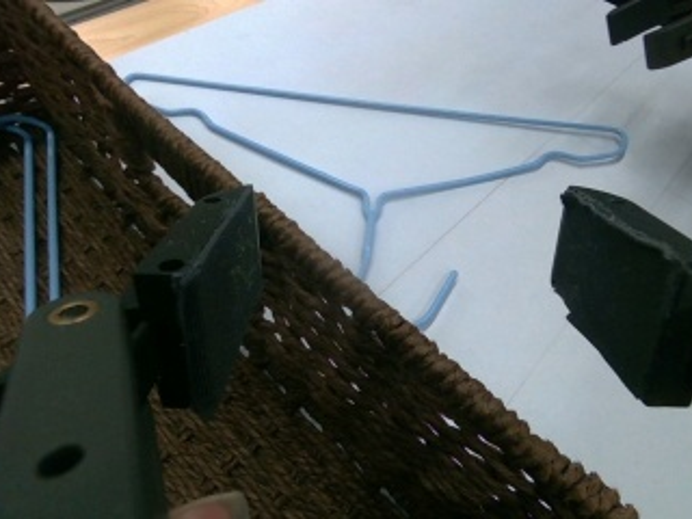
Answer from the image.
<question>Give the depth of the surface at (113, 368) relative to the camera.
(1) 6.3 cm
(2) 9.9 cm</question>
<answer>1</answer>
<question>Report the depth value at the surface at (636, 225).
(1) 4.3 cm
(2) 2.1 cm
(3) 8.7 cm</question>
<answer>3</answer>
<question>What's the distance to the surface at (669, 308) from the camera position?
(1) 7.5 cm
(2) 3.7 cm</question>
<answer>1</answer>
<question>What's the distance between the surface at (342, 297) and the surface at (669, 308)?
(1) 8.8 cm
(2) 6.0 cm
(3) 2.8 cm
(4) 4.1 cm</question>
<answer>1</answer>
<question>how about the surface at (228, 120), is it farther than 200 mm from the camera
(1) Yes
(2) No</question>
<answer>1</answer>
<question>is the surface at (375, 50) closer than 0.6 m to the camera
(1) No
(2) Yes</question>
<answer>2</answer>
